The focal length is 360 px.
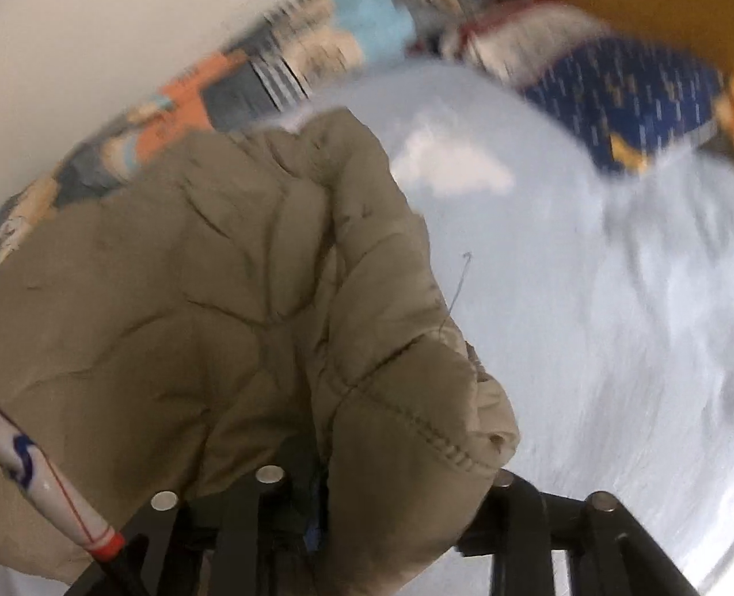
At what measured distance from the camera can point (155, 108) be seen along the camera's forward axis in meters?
0.557

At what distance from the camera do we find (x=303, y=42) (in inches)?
20.61

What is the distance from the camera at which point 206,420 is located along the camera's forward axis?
125mm

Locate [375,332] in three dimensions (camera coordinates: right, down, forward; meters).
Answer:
(0.002, 0.010, 0.102)

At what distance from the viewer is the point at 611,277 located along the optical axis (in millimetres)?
204

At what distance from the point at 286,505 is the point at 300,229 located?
0.384ft

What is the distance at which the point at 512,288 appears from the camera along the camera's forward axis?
218mm

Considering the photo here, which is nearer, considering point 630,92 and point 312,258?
point 312,258

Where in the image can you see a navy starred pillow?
[645, 87]

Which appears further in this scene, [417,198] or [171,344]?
[417,198]

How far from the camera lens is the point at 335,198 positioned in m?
0.163

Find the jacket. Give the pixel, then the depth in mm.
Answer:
(213, 294), 147 mm

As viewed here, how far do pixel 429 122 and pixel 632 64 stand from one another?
0.298 m

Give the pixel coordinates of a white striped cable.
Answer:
(23,449)

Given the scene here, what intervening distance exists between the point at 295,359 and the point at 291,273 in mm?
37

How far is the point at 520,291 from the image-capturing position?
215mm

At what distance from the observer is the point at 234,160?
0.610 ft

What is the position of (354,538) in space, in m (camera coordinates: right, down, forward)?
(-0.003, 0.057, 0.071)

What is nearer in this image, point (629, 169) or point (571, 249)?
point (571, 249)

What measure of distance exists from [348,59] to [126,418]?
0.641m
